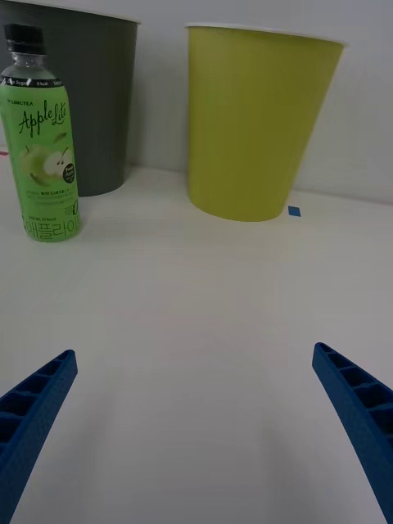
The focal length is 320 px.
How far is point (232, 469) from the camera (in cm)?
19.0
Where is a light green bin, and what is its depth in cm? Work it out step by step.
Location: (256, 124)
Edges: (237, 220), (266, 30)
Span in the image = sqrt((266 - 237)^2 + (220 - 30)^2) = 192 px
Physical span: about 22.8 cm
Depth = focal length * physical span / span in the image = 320 * 22.8 / 192 = 38.0 cm
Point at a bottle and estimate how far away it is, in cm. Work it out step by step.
Location: (42, 143)
Edges: (28, 54), (48, 242)
Span in the image = sqrt((48 - 28)^2 + (242 - 54)^2) = 189 px
Physical span: about 18.4 cm
Depth = focal length * physical span / span in the image = 320 * 18.4 / 189 = 31.2 cm
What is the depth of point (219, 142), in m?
0.416
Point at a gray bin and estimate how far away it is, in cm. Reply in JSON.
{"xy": [98, 99], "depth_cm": 41.8}
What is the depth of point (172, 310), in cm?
30.0
